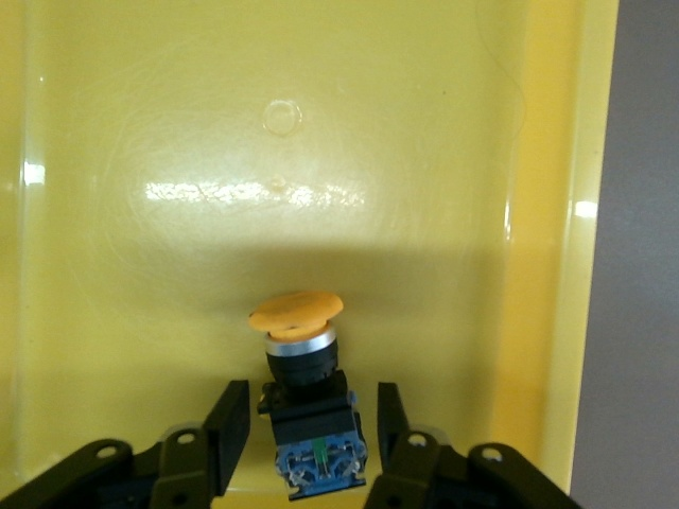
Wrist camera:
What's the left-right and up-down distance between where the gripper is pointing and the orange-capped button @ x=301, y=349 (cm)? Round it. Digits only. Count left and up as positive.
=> +1, +2
